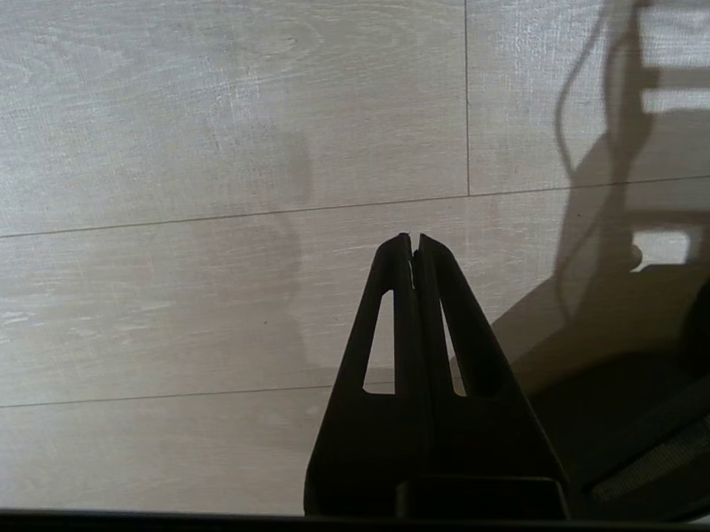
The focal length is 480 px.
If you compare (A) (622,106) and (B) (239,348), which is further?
(B) (239,348)

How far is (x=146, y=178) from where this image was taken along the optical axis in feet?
1.427

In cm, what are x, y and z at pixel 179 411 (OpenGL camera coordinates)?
(-19.6, -16.3, -54.0)

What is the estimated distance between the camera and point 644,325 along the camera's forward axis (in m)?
0.470

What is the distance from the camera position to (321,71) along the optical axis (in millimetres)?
392

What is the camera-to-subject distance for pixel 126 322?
49.6 centimetres

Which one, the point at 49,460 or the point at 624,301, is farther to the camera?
the point at 49,460

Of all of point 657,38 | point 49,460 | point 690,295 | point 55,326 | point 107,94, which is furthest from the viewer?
point 49,460

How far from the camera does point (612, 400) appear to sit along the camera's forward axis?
0.437 metres

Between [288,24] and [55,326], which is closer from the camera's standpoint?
[288,24]

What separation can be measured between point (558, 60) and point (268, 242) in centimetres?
29.3

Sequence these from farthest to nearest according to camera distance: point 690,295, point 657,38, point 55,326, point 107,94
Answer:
1. point 55,326
2. point 690,295
3. point 107,94
4. point 657,38

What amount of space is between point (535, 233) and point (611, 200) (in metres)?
0.072

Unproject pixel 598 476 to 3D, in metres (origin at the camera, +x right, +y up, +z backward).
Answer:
(0.162, -0.140, -0.310)

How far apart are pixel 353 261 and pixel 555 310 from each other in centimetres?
20.5

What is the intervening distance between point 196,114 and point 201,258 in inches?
5.26

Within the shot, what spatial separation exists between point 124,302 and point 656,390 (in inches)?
20.36

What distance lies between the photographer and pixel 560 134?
1.320ft

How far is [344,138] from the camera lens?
1.354ft

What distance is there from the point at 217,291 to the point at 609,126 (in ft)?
1.268

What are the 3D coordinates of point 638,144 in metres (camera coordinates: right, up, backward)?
(0.243, 0.104, -0.402)

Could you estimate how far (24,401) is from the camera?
0.547 m

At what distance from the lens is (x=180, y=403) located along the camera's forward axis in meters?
0.535
